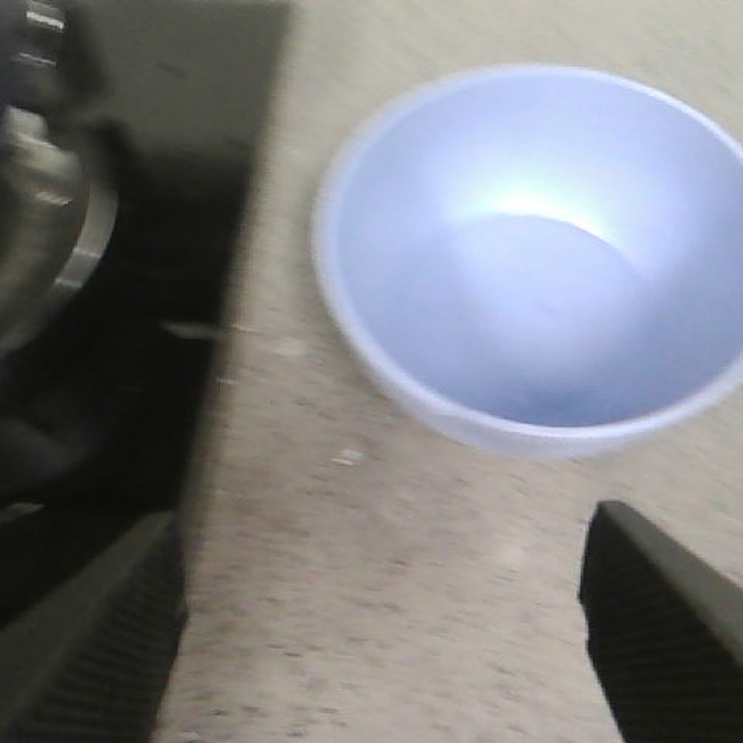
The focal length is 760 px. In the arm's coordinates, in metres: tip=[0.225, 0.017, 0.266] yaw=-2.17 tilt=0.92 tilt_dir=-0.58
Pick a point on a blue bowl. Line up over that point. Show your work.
Blue bowl: pixel (558, 256)
Spot straight below the gripper: (413, 702)
Offset right in the image ≈ 0.069 m
Offset up in the image ≈ 0.167 m
Image right, in the arm's axes = (cos(yaw), sin(yaw)) = (cos(-2.17), sin(-2.17)) = (-0.564, -0.826)
Image up, in the arm's axes = (-sin(yaw), cos(yaw)) = (0.826, -0.564)
Move = offset right * image right + offset up * image up = 0.069 * (-0.564, -0.826) + 0.167 * (0.826, -0.564) = (0.099, -0.151) m
Target = tip + move = (0.225, 0.017) + (0.099, -0.151) = (0.324, -0.134) m
Distance to move = sqrt(0.099^2 + (-0.151)^2) = 0.181 m
Lined up before the move (within 0.02 m)? 0.181 >= 0.02, so no
